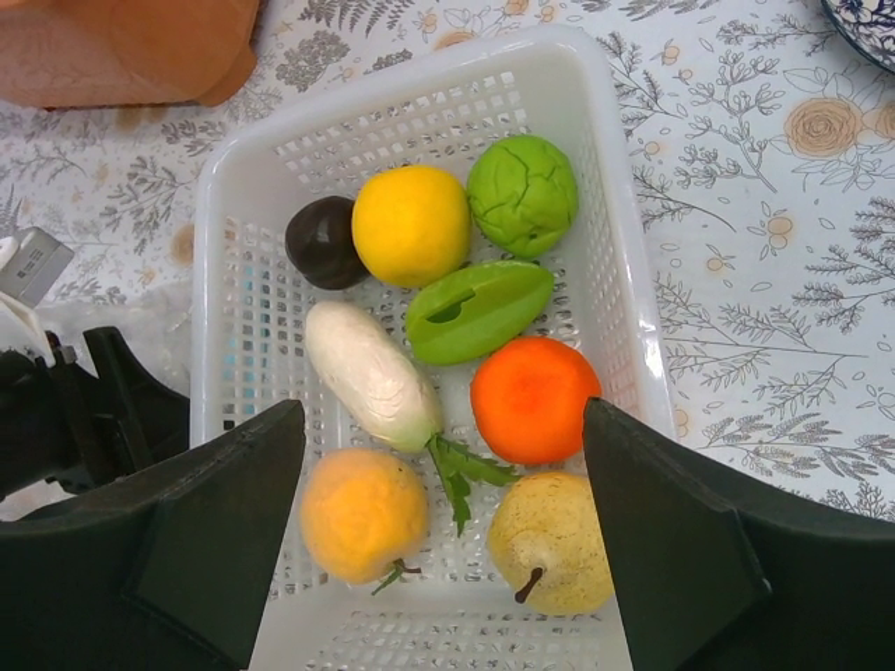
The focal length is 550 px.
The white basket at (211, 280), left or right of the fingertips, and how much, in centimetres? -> left 14.8 centimetres
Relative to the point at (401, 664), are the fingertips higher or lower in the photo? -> higher
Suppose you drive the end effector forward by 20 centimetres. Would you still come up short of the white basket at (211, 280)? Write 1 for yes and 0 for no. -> 0
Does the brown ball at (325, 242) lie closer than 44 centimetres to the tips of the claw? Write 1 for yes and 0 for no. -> 1
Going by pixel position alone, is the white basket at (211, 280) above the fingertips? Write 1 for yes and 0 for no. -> 1
